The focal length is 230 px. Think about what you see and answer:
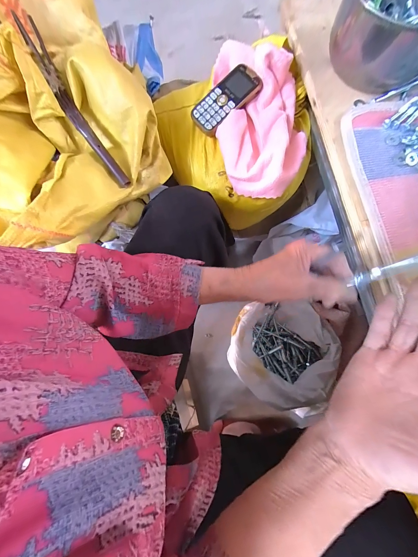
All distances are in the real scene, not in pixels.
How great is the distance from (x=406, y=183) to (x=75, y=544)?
0.512m

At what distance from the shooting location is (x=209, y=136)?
41.7cm

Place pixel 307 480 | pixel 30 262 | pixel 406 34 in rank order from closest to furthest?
1. pixel 307 480
2. pixel 30 262
3. pixel 406 34

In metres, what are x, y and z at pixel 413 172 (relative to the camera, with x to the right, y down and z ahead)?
(0.293, -0.152, 0.327)

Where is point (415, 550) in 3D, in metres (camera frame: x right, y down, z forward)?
(0.264, 0.348, 0.292)

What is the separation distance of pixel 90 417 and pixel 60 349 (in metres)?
0.072

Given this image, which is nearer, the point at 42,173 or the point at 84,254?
the point at 84,254

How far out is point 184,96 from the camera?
445 mm

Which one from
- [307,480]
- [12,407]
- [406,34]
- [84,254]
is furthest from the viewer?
[406,34]

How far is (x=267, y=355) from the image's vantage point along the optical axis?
2.149 feet

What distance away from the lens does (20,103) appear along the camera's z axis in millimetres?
332

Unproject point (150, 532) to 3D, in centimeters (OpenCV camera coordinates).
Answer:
(-5.0, 21.6, 19.4)

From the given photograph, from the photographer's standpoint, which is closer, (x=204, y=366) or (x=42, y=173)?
(x=42, y=173)

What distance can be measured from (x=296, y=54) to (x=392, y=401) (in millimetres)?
547

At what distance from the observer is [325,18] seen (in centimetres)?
43.3

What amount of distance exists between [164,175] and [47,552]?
44.0 cm

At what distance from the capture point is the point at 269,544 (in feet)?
0.617

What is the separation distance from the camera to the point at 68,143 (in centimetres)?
38.3

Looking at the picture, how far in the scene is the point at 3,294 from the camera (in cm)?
18.2

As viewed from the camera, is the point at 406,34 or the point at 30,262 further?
the point at 406,34

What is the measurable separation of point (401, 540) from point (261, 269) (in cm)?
40.8

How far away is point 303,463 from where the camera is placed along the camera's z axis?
0.668 ft

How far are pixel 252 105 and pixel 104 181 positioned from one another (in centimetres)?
29.7
